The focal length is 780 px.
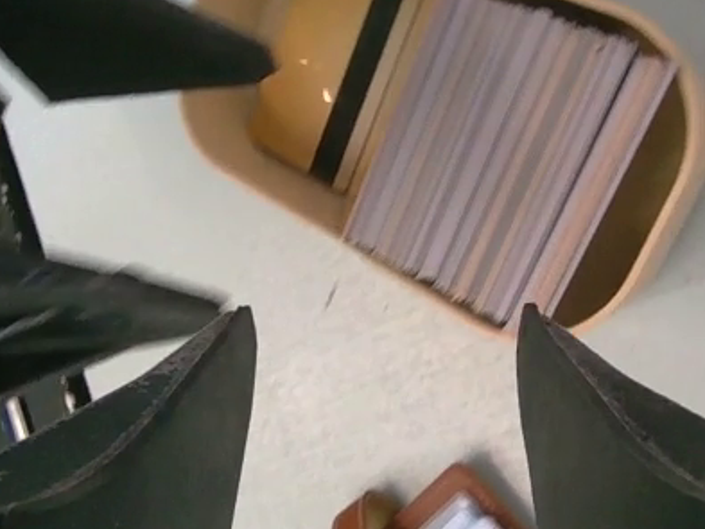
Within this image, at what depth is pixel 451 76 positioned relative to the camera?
226 millimetres

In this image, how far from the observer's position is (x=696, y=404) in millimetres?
242

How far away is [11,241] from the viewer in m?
0.437

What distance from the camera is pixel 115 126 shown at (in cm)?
38.6

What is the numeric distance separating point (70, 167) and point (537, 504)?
343 mm

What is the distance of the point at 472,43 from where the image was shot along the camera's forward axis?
0.221 m

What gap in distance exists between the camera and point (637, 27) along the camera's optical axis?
0.661 ft

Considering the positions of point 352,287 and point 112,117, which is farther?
point 112,117

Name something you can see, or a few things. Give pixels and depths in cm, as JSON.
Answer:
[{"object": "tray", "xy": [644, 230], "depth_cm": 20.9}]

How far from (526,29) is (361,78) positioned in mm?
87

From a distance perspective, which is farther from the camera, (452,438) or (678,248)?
(452,438)

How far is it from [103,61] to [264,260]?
0.437 feet

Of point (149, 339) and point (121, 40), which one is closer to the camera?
point (149, 339)

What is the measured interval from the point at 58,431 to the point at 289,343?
9.58 inches

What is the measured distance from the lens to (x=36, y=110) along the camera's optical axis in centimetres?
42.1

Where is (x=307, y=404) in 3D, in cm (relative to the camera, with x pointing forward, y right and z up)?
(33.2, -1.9, -5.9)

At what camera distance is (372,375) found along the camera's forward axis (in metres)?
0.312

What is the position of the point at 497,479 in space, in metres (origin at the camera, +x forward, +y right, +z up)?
(0.284, 0.054, -0.079)
